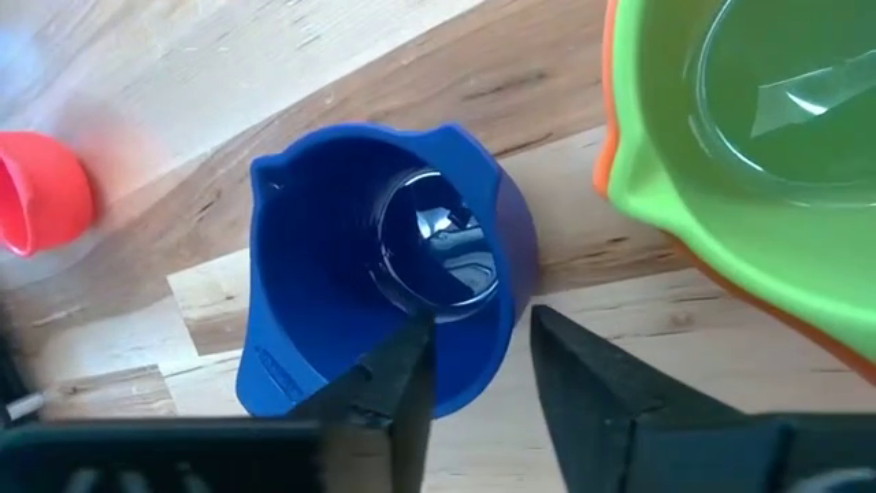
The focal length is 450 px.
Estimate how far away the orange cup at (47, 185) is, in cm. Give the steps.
Actual span: about 5.4 cm
Edge pixels: (47, 137), (47, 248)
Apparent span = 248 - 137 = 111 px
Distance from the camera = focal length * actual span / apparent span = 450 * 5.4 / 111 = 21.9 cm
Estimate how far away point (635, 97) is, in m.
0.067
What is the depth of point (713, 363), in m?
0.125
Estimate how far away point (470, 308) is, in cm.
13.9
